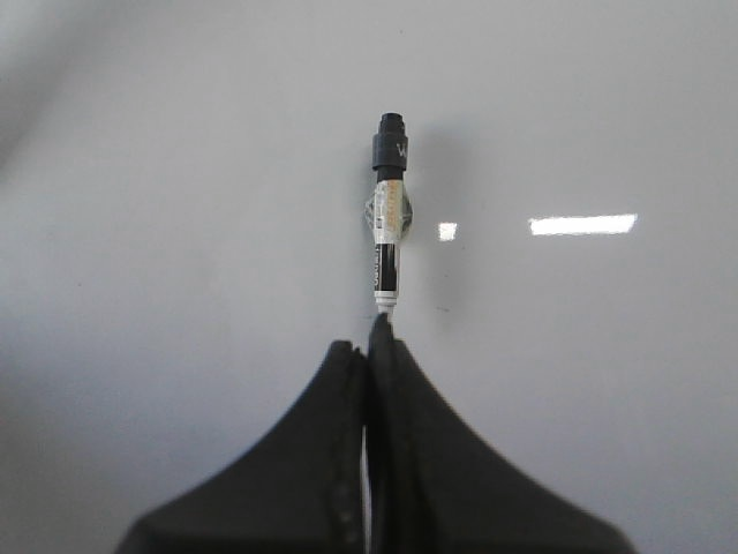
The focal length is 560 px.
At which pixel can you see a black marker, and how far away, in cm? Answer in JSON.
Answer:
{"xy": [390, 221], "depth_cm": 34.1}

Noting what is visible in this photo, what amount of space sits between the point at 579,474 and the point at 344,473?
1.058 ft

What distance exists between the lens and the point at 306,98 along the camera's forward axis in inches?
14.60

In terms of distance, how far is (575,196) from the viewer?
35.7 centimetres

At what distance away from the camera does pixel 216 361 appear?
0.363 metres

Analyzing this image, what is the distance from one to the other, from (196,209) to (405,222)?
13.6 cm

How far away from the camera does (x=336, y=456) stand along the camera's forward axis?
7.5cm

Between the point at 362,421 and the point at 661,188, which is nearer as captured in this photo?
the point at 362,421

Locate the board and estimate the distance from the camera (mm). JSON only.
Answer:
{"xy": [174, 231], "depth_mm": 370}

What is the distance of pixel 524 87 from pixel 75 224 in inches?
11.99

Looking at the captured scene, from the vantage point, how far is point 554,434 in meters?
0.349

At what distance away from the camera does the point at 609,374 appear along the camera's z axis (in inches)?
13.72

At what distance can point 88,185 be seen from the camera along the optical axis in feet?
1.230

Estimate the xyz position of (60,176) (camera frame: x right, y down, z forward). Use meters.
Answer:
(-0.204, -0.050, 0.376)

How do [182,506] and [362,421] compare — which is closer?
[182,506]

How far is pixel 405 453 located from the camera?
8.0cm

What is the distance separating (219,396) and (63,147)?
0.194 m

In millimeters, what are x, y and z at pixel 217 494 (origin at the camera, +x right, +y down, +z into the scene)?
(-17, 27, 63)
